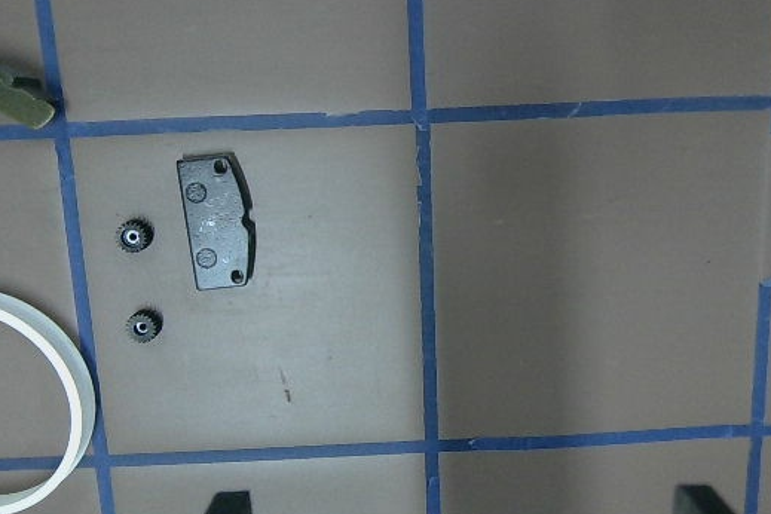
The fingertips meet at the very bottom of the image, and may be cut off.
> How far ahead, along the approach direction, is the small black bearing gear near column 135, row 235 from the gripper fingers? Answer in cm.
Approx. 31.1 centimetres.
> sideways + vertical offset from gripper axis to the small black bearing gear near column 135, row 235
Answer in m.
Shift 0.197 metres to the left and 0.035 metres up.
